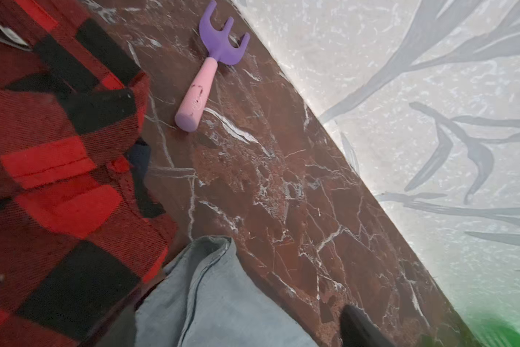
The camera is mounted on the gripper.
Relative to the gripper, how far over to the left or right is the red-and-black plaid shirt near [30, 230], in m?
left: 0.098 metres
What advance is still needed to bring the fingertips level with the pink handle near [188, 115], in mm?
roughly 198 millimetres
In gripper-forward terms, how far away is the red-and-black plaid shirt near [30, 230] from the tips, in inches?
roughly 1.4 inches
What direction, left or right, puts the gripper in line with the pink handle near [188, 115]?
left
